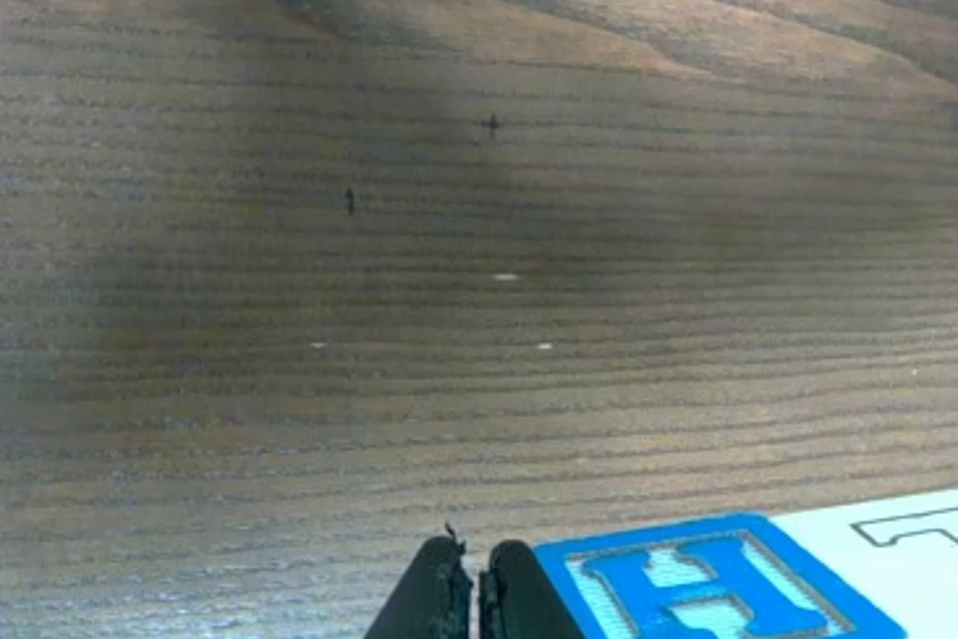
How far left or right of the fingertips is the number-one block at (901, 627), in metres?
right by 0.041 metres
